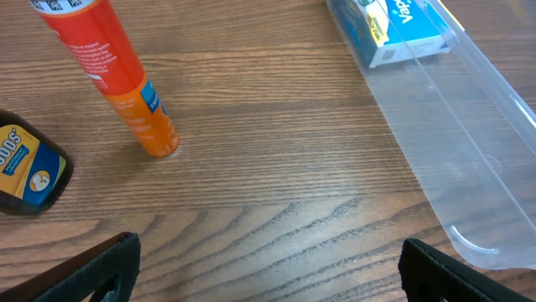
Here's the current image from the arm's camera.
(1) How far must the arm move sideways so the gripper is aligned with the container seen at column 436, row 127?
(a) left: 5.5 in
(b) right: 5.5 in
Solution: (b) right: 5.5 in
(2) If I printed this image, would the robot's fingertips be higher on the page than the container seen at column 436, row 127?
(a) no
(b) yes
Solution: (a) no
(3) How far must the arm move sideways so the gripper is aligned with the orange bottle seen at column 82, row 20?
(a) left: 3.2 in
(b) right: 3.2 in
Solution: (a) left: 3.2 in
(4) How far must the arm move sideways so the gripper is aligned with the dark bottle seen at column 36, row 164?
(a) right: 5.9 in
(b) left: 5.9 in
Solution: (b) left: 5.9 in
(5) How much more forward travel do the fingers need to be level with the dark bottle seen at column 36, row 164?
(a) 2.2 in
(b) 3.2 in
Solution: (b) 3.2 in
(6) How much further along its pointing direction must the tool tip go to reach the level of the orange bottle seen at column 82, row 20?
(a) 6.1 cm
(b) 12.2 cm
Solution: (a) 6.1 cm
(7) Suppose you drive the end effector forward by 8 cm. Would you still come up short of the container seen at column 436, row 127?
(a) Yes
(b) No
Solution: (a) Yes
